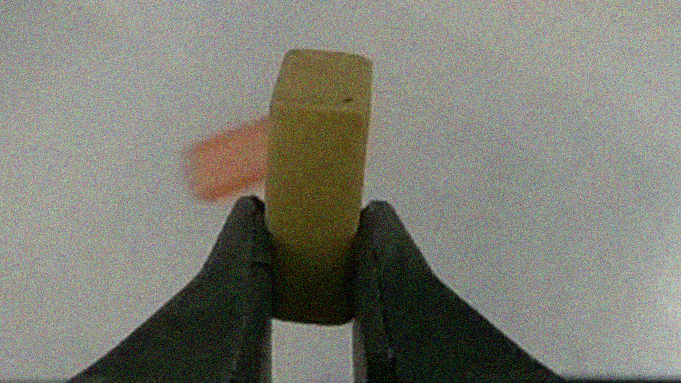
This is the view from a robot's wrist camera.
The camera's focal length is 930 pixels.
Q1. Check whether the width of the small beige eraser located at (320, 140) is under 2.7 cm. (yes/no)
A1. yes

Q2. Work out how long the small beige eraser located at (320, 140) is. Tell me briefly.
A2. Probably 3.9 cm.

